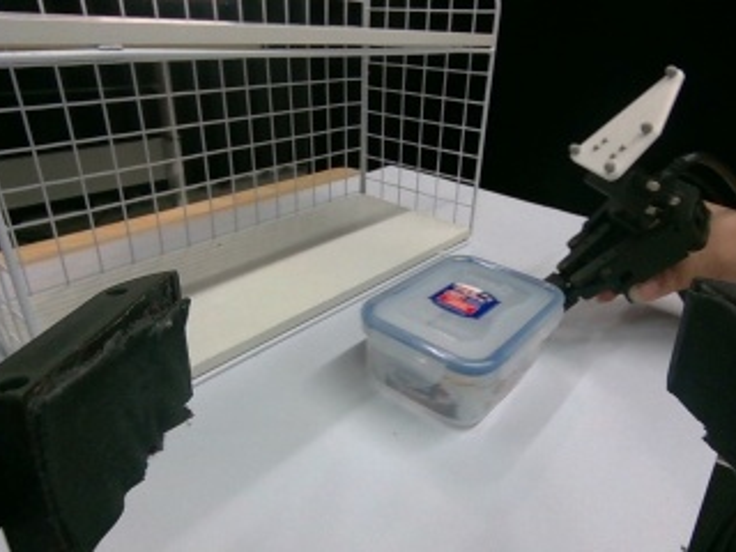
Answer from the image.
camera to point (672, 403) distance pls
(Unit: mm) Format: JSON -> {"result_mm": 309}
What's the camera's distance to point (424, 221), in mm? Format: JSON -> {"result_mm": 537}
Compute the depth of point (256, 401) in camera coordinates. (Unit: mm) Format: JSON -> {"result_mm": 301}
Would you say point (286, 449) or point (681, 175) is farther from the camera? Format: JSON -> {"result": "point (681, 175)"}
